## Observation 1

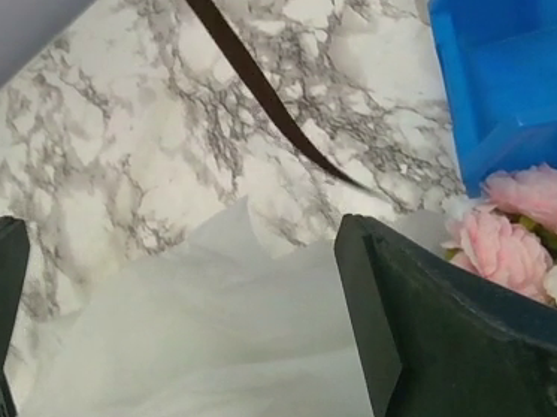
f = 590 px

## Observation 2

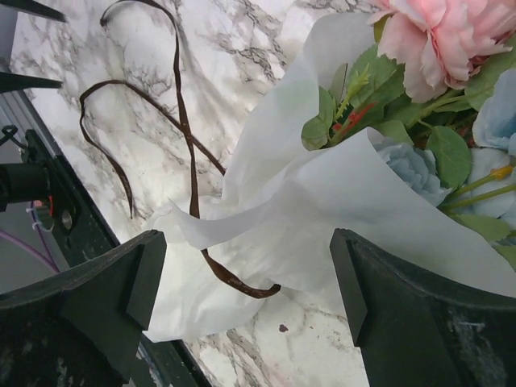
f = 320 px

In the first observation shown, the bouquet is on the right.
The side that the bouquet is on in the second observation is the right.
